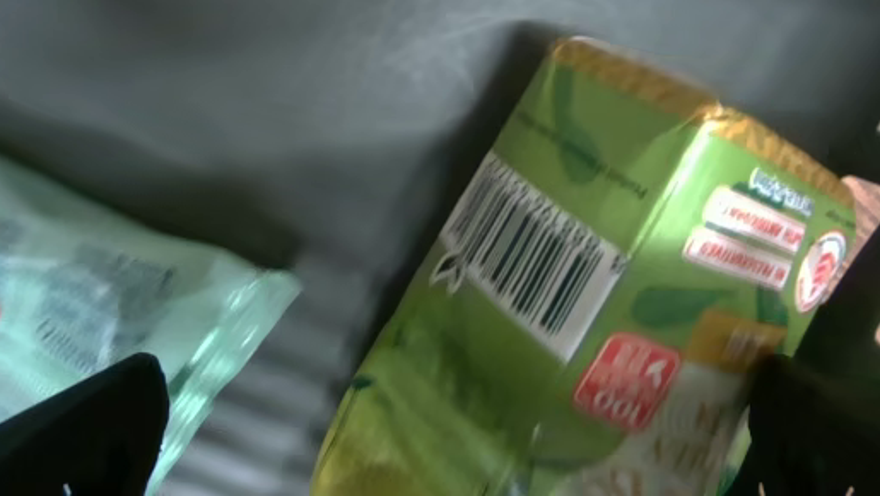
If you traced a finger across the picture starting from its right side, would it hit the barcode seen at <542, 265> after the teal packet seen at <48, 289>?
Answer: no
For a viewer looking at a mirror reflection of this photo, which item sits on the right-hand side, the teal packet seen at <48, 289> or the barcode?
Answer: the teal packet
